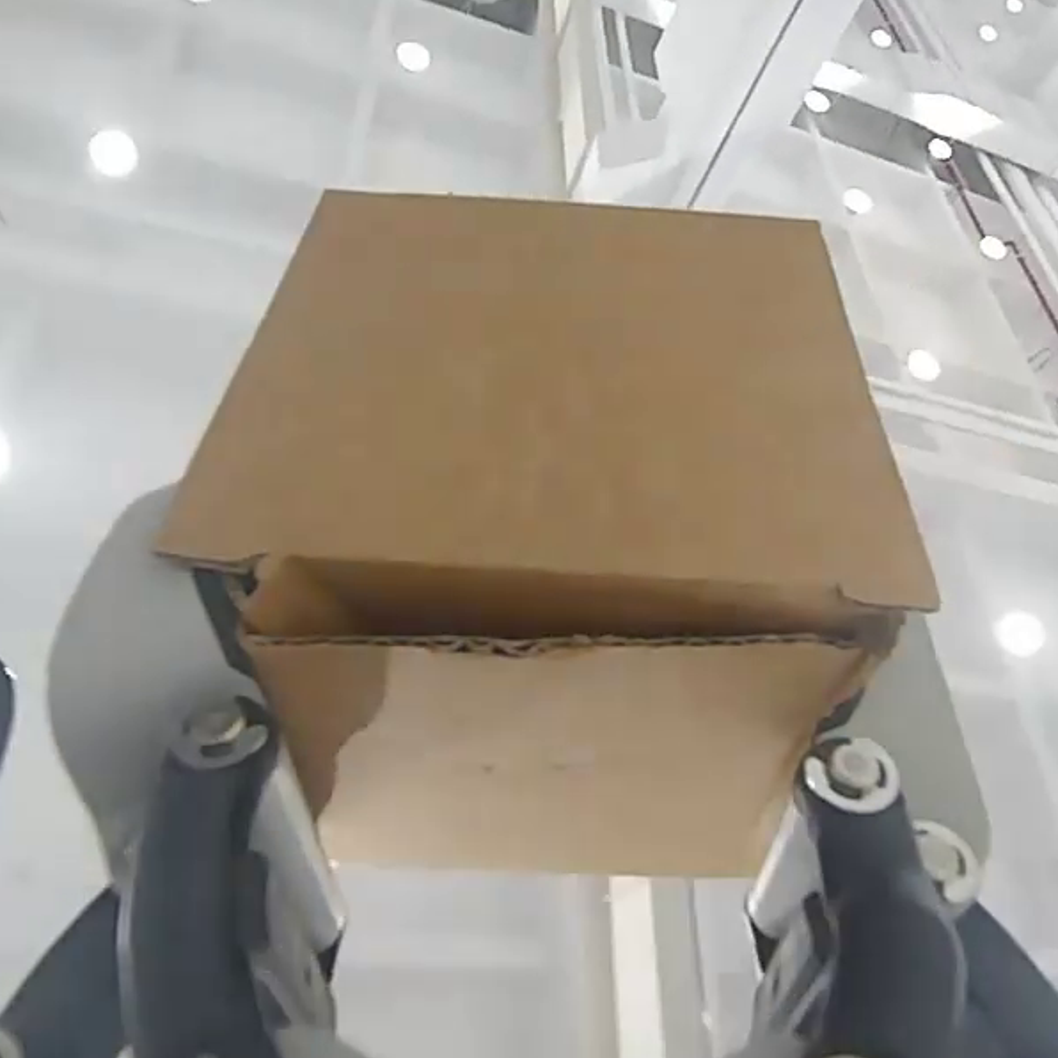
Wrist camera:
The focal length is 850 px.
the small brown corrugated cardboard carton width, estimated (cm):
8.1
sensor-to-small brown corrugated cardboard carton distance (cm):
9.3
